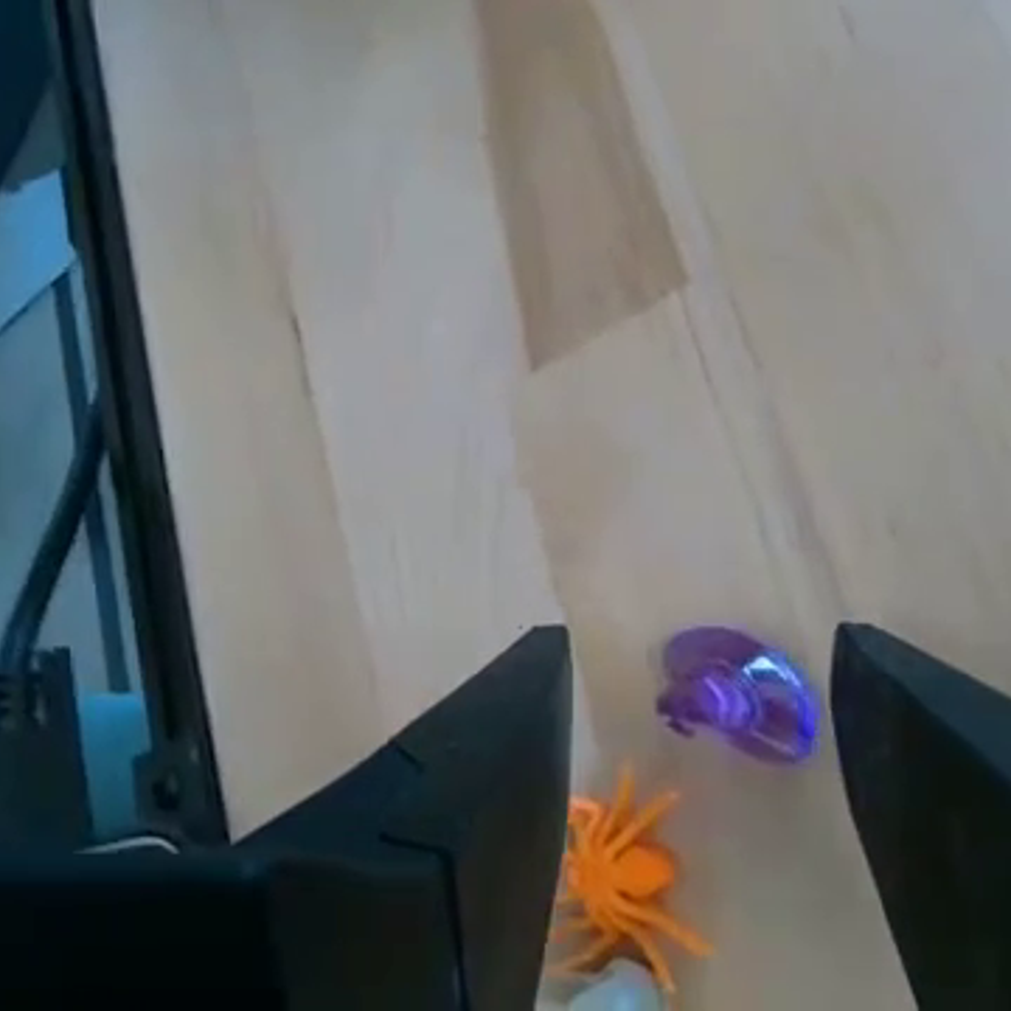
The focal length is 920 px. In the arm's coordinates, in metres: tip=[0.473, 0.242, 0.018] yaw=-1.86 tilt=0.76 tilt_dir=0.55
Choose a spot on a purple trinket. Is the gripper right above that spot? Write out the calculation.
Purple trinket: pixel (737, 697)
Going straight down, the gripper lands at: (784, 658)
Gap right in the image ≈ -0.007 m
Gap up in the image ≈ -0.005 m
Image right, in the arm's axes = (cos(yaw), sin(yaw)) = (cos(-1.86), sin(-1.86)) = (-0.285, -0.958)
Image up, in the arm's axes = (-sin(yaw), cos(yaw)) = (0.958, -0.285)
Move = gap right × image right + gap up × image up = -0.007 × (-0.285, -0.958) + (-0.005) × (0.958, -0.285) = (-0.003, 0.008) m
New position = tip + move = (0.473, 0.242) + (-0.003, 0.008) = (0.470, 0.250) m
Distance to move = √((-0.003)² + 0.008²) = 0.009 m
Lined up (within 0.02 m)? 0.009 < 0.02, so yes
